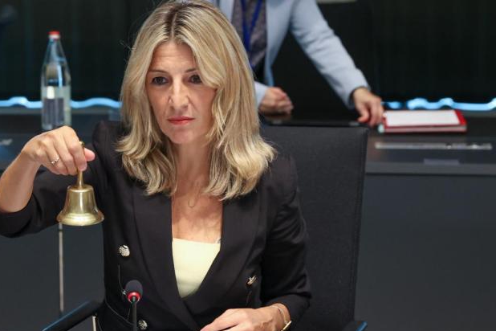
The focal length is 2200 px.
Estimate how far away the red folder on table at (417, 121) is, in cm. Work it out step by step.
Opposite edges: (378, 125), (467, 124)
Real span ≈ 21.8 cm
Span in the image = √((467 - 378)² + (125 - 124)²) = 89 px
Distance = focal length × real span / span in the image = 2200 × 21.8 / 89 = 538.9 cm
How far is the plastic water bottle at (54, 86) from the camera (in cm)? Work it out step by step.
Opposite edges: (54, 31), (55, 128)
Real span ≈ 25.8 cm
Span in the image = √((55 - 54)² + (128 - 31)²) = 97 px
Distance = focal length × real span / span in the image = 2200 × 25.8 / 97 = 585.2 cm
